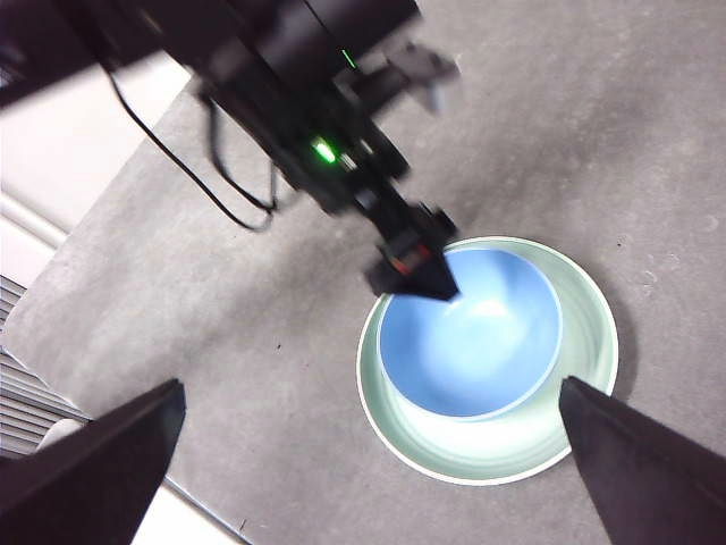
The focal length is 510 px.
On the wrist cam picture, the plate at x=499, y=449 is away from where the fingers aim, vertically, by 7 in down.
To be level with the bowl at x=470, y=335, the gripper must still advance 11 in.
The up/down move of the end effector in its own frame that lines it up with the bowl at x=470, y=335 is 5 in down.
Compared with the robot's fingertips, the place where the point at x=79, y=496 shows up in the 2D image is lower.
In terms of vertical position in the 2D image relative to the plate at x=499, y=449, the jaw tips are further up.
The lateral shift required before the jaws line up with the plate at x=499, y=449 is 4 in right.
